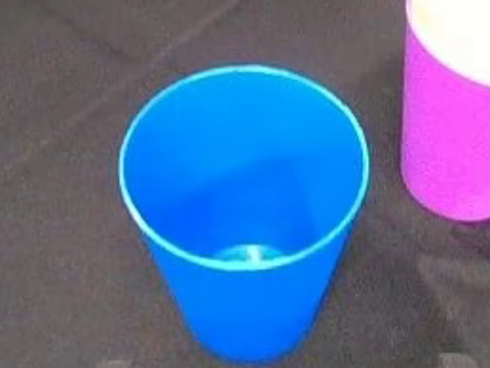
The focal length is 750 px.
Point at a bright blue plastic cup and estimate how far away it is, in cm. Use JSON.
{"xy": [244, 162], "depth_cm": 23.8}
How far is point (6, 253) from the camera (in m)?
0.27
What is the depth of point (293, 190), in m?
0.24
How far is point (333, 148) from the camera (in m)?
0.21
